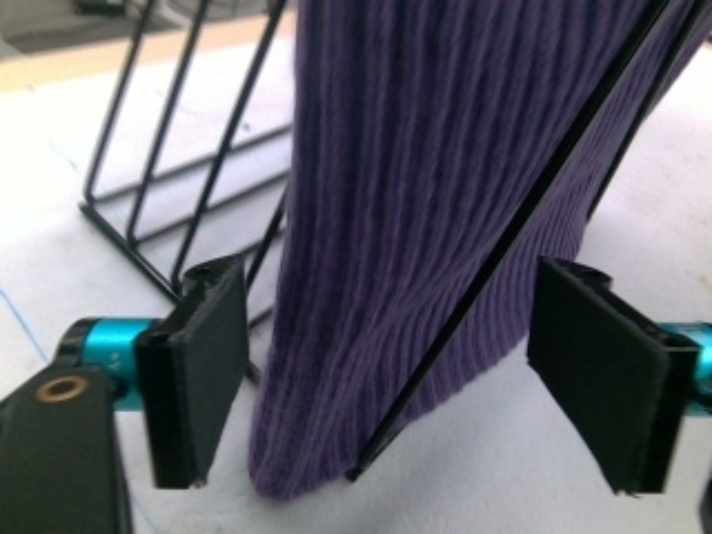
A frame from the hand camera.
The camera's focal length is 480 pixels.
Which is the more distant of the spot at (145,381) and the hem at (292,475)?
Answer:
The hem at (292,475).
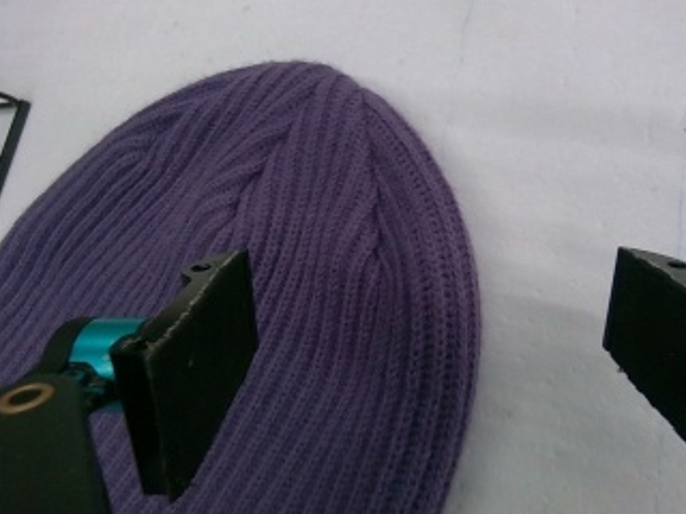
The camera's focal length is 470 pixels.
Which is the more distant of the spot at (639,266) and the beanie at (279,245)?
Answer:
The beanie at (279,245).
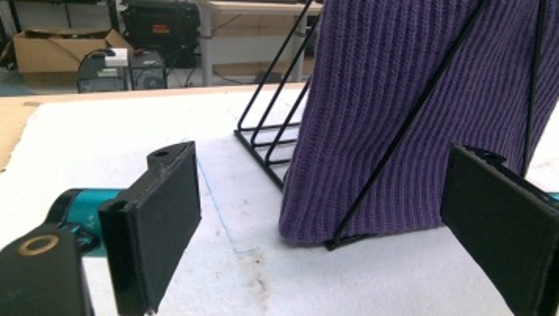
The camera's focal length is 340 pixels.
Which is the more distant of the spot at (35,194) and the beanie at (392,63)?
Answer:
The spot at (35,194).
